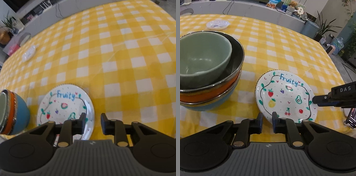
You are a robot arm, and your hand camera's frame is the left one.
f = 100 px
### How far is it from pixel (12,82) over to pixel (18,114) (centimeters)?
29.8 centimeters

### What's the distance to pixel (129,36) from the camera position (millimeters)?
228 millimeters

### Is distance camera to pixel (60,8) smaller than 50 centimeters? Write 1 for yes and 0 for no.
0

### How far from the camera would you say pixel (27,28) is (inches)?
54.2 inches

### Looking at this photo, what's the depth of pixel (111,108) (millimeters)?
182 millimeters

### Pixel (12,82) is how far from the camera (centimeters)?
40.0 centimeters

